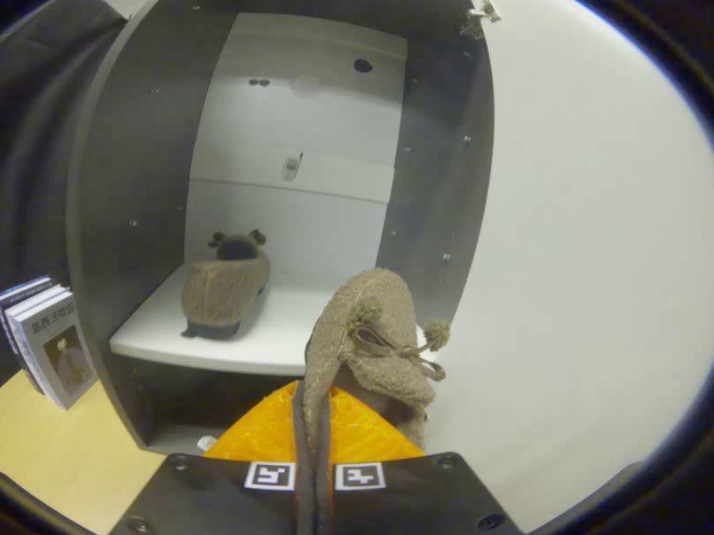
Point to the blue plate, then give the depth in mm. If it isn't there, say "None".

None

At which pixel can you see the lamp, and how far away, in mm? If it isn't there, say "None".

None

